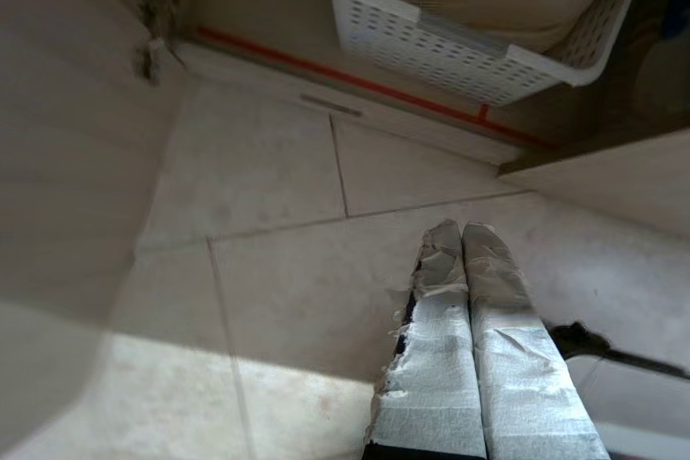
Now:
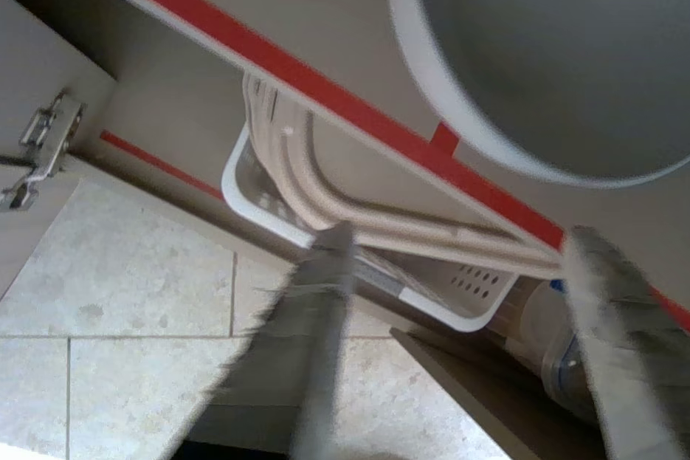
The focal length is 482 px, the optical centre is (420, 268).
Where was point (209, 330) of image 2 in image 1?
[326, 214]
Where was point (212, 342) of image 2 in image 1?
[331, 226]
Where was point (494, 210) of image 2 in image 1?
out of view
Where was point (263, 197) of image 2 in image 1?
out of view
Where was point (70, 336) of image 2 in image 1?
[209, 239]
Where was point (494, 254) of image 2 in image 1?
out of view
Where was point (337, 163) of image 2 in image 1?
out of view
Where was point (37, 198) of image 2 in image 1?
[160, 76]
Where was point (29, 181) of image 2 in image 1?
[151, 48]
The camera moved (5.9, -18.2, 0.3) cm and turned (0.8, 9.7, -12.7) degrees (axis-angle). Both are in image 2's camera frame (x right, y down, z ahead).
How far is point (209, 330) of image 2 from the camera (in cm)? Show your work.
In image 1: (326, 214)
Lens distortion: small
Without the rotation = (326, 214) rotated by (-0.8, -9.7, 12.7) degrees = (253, 189)
Parallax in y = 189 - 330 = -141 px
Pixels from centre = 189 - 268 = -79 px
Depth = (focal length * move down - pixels from centre * move ahead) / parallax = (482 * (-18.2) - (-79) * 0.3) / (-141) = (-8772.4 - (-23.7)) / (-141) = -8748.7 / (-141) = 62.0 cm
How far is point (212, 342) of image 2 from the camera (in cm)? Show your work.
In image 1: (331, 226)
Lens distortion: small
Without the rotation = (331, 226) rotated by (-0.8, -9.7, 12.7) degrees = (255, 202)
Parallax in y = 202 - 342 = -140 px
Pixels from centre = 202 - 268 = -66 px
Depth = (focal length * move down - pixels from centre * move ahead) / parallax = (482 * (-18.2) - (-66) * 0.3) / (-140) = (-8772.4 - (-19.8)) / (-140) = -8752.6 / (-140) = 62.5 cm
